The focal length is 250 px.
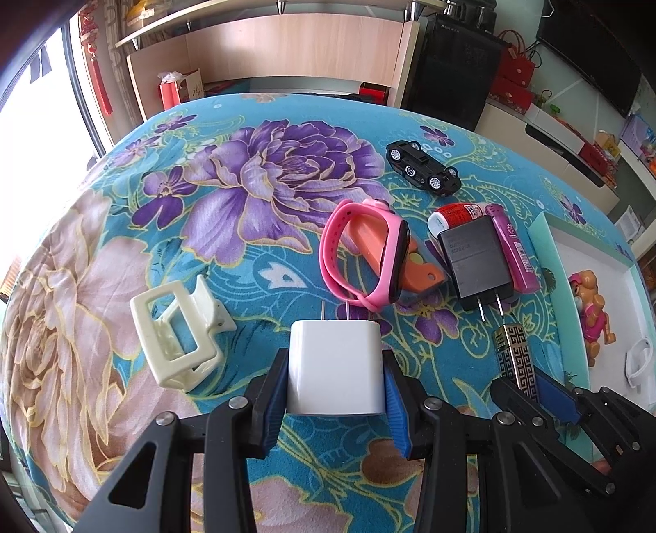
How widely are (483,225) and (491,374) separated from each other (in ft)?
0.316

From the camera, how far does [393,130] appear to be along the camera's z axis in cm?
25.1

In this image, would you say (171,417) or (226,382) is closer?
(171,417)

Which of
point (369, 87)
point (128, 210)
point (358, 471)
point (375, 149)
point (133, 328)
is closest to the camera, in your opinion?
point (358, 471)

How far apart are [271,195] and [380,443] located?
18.4cm

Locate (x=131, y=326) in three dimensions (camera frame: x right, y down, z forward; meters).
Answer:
(-0.130, 0.024, 0.124)

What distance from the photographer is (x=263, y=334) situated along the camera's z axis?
132mm

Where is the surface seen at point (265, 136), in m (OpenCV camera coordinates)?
(-0.073, -0.166, 0.231)

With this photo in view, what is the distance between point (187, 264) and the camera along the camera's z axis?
0.490 feet

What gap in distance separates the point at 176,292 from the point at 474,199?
0.849ft

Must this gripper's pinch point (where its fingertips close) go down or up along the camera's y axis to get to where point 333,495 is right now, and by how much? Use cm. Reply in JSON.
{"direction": "down", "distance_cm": 6.5}

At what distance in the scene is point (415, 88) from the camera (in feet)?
2.747

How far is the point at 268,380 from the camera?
0.297 feet

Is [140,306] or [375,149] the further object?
[375,149]

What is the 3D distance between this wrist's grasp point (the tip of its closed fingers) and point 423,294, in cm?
6.3

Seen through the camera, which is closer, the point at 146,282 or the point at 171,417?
the point at 171,417

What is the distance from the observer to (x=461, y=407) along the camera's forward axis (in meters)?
0.119

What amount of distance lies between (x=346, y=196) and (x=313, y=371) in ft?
0.468

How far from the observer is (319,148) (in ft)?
0.731

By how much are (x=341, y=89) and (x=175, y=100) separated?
3.021ft

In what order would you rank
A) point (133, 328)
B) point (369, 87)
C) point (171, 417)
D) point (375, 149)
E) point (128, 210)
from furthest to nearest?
point (369, 87) → point (375, 149) → point (128, 210) → point (133, 328) → point (171, 417)

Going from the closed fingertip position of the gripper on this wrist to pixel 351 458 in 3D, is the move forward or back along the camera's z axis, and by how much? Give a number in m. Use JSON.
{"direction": "back", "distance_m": 0.028}

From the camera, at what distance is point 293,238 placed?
16.6 centimetres

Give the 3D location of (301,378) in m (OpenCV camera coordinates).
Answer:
(-0.013, 0.036, 0.098)

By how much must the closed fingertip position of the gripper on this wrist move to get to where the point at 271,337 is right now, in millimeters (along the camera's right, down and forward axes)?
(-33, -9, 1)

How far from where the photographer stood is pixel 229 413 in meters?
0.070

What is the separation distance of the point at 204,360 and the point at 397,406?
8.5 centimetres
